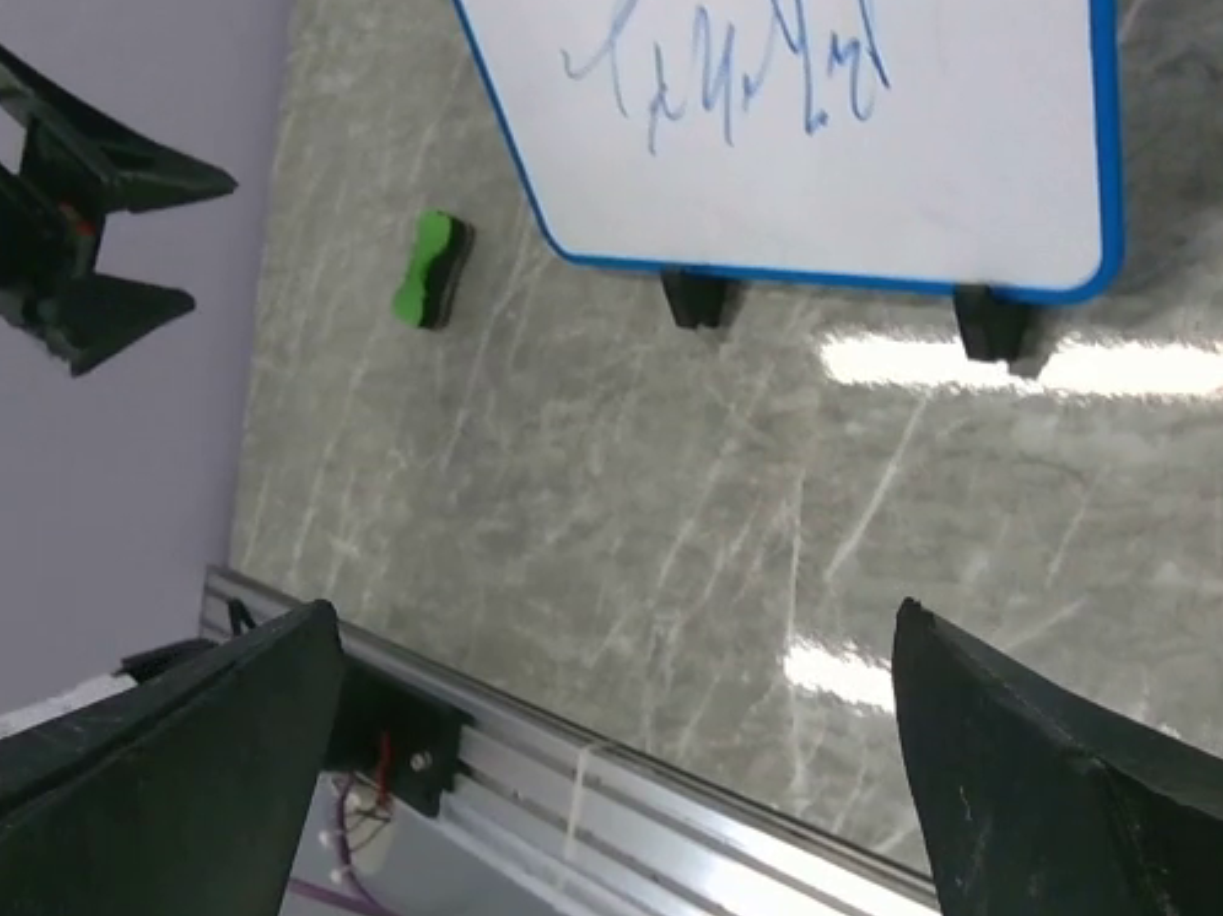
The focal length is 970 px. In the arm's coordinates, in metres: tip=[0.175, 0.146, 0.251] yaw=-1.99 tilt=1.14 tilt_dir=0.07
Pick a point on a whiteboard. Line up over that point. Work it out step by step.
Whiteboard: pixel (863, 104)
Where the gripper would land: (1157, 593)
Gap right in the image ≈ -0.068 m
Gap up in the image ≈ 0.167 m
Image right, in the arm's axes = (cos(yaw), sin(yaw)) = (cos(-1.99), sin(-1.99)) = (-0.407, -0.913)
Image up, in the arm's axes = (-sin(yaw), cos(yaw)) = (0.913, -0.407)
Move = gap right × image right + gap up × image up = -0.068 × (-0.407, -0.913) + 0.167 × (0.913, -0.407) = (0.180, -0.006) m
New position = tip + move = (0.175, 0.146) + (0.180, -0.006) = (0.355, 0.140) m
Length of the move = √(0.180² + (-0.006)²) = 0.180 m
Lined up to begin with (within 0.02 m)? 0.180 ≥ 0.02, so no
